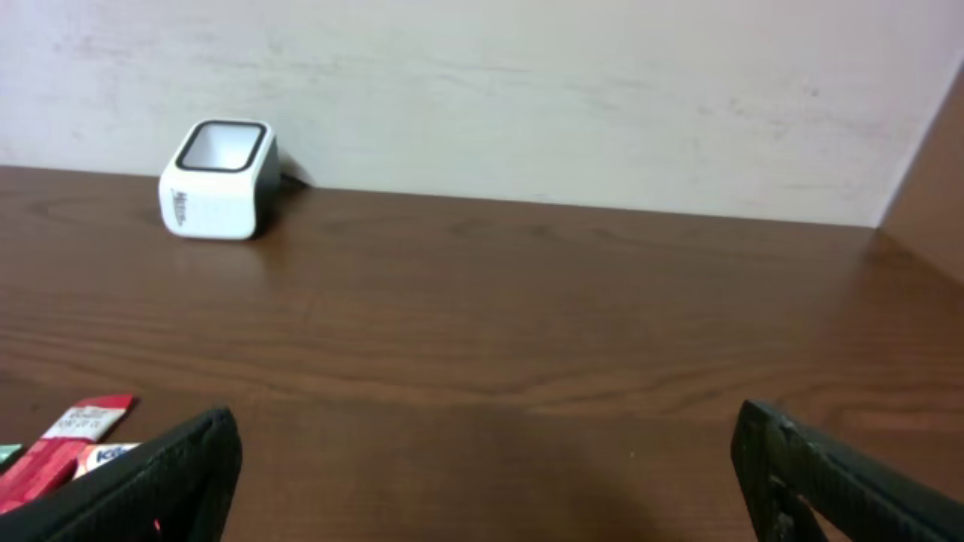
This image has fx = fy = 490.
Question: To aim at the red packet @ (x=41, y=471), must I shift up or down in what my camera sees?
Answer: down

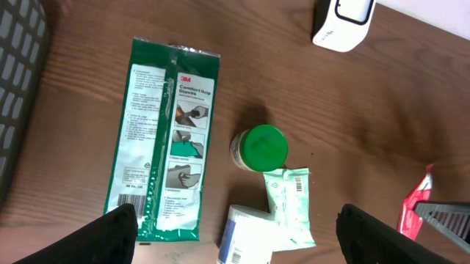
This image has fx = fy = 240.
Question: To aim at the red packet @ (x=410, y=222), must I shift up or down in what my camera sees?
Answer: down

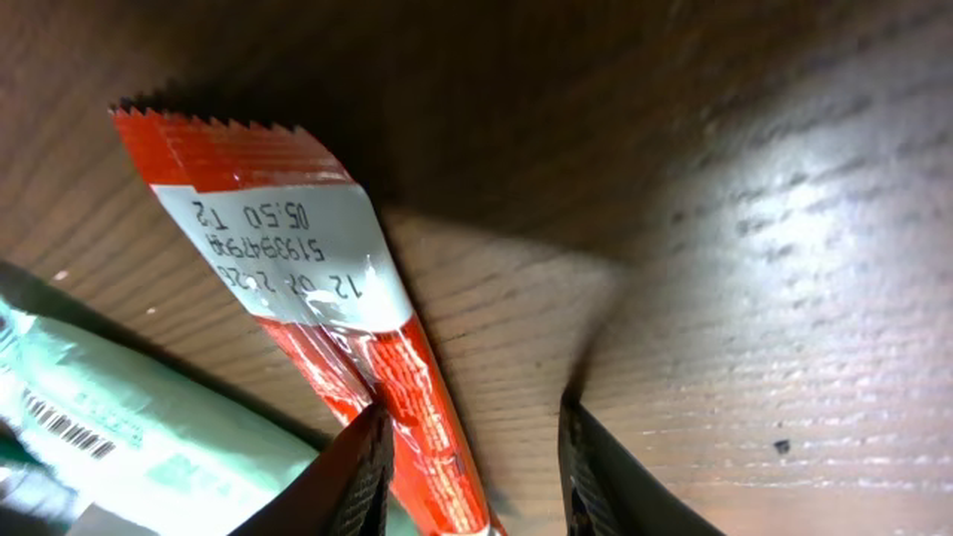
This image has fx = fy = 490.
Question: To aim at the crinkly orange-and-white plastic packet @ (x=259, y=194), must I shift up or down in what my camera sees?
Answer: up

